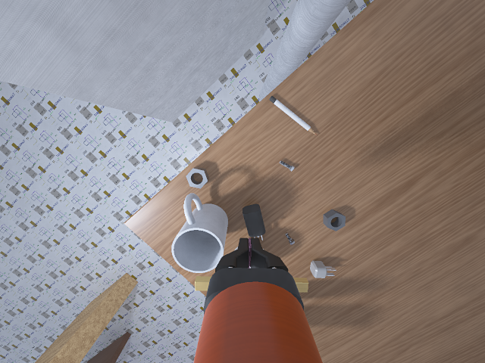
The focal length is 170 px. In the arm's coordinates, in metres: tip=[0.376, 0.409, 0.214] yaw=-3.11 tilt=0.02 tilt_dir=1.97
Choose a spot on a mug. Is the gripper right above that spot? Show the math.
Mug: pixel (198, 243)
Spot straight below the gripper: (245, 202)
Gap right in the picture ≈ -0.085 m
Gap up in the picture ≈ -0.067 m
Picture right, in the arm's axes = (cos(yaw), sin(yaw)) = (cos(-3.11), sin(-3.11)) = (-1.000, -0.032)
Picture up, in the arm's axes = (-sin(yaw), cos(yaw)) = (0.032, -1.000)
Move = gap right × picture right + gap up × picture up = -0.085 × (-1.000, -0.032) + (-0.067) × (0.032, -1.000) = (0.083, 0.070) m
Goal = tip + move = (0.376, 0.409) + (0.083, 0.070) = (0.459, 0.479) m
Length of the move = √(0.083² + 0.070²) = 0.109 m
Lined up (within 0.02 m)? 0.109 ≥ 0.02, so no
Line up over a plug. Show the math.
Plug: pixel (254, 221)
Spot straight below the gripper: (245, 202)
Gap right in the picture ≈ 0.013 m
Gap up in the picture ≈ -0.018 m
Picture right, in the arm's axes = (cos(yaw), sin(yaw)) = (cos(-3.11), sin(-3.11)) = (-1.000, -0.032)
Picture up, in the arm's axes = (-sin(yaw), cos(yaw)) = (0.032, -1.000)
Move = gap right × picture right + gap up × picture up = 0.013 × (-1.000, -0.032) + (-0.018) × (0.032, -1.000) = (-0.014, 0.018) m
Goal = tip + move = (0.376, 0.409) + (-0.014, 0.018) = (0.362, 0.427) m
Length of the move = √((-0.014)² + 0.018²) = 0.023 m
Already lined up (within 0.02 m)? 0.023 ≥ 0.02, so no
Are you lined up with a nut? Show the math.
Nut: pixel (192, 178)
Spot straight below the gripper: (245, 202)
Gap right in the picture ≈ -0.095 m
Gap up in the picture ≈ 0.047 m
Picture right, in the arm's axes = (cos(yaw), sin(yaw)) = (cos(-3.11), sin(-3.11)) = (-1.000, -0.032)
Picture up, in the arm's axes = (-sin(yaw), cos(yaw)) = (0.032, -1.000)
Move = gap right × picture right + gap up × picture up = -0.095 × (-1.000, -0.032) + 0.047 × (0.032, -1.000) = (0.097, -0.044) m
Goal = tip + move = (0.376, 0.409) + (0.097, -0.044) = (0.473, 0.365) m
Length of the move = √(0.097² + (-0.044)²) = 0.107 m
Lined up (within 0.02 m)? 0.107 ≥ 0.02, so no
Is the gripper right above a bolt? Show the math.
Bolt: pixel (286, 165)
Spot straight below the gripper: (245, 202)
Gap right in the picture ≈ 0.068 m
Gap up in the picture ≈ 0.072 m
Picture right, in the arm's axes = (cos(yaw), sin(yaw)) = (cos(-3.11), sin(-3.11)) = (-1.000, -0.032)
Picture up, in the arm's axes = (-sin(yaw), cos(yaw)) = (0.032, -1.000)
Move = gap right × picture right + gap up × picture up = 0.068 × (-1.000, -0.032) + 0.072 × (0.032, -1.000) = (-0.066, -0.074) m
Goal = tip + move = (0.376, 0.409) + (-0.066, -0.074) = (0.310, 0.335) m
Length of the move = √((-0.066)² + (-0.074)²) = 0.099 m
Lined up (within 0.02 m)? 0.099 ≥ 0.02, so no
